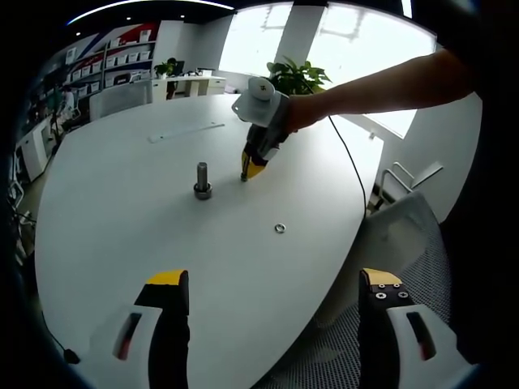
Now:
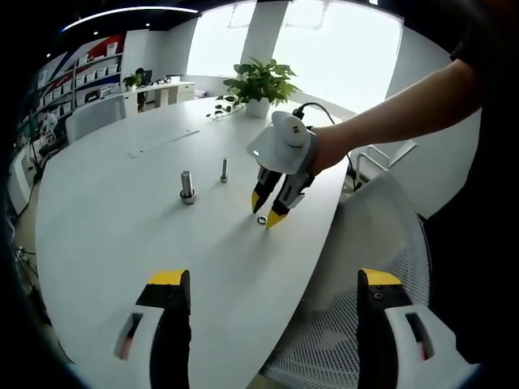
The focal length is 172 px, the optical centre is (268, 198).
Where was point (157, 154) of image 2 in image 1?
[178, 142]
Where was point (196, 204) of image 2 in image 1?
[211, 200]
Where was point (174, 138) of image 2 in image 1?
[198, 129]
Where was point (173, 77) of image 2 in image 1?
[205, 70]
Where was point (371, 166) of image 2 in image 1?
[396, 185]
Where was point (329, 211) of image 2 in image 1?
[352, 226]
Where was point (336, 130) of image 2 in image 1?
moved
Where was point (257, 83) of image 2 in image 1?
[289, 84]
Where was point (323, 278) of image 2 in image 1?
[336, 299]
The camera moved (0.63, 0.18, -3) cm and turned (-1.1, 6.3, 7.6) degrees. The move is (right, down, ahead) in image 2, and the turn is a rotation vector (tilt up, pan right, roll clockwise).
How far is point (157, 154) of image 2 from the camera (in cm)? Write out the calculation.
In image 1: (178, 142)
Lens distortion: too large to triangulate
Estimated depth ≈ 43.7 cm
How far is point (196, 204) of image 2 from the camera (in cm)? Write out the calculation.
In image 1: (211, 200)
Lens distortion: small
Corrected for the turn = (211, 200) rotated by (1.1, -6.3, -7.6) degrees = (190, 206)
Disparity in x = 190 − 196 = -6 px, too small to triangulate
Estimated depth ≈ 32.6 cm
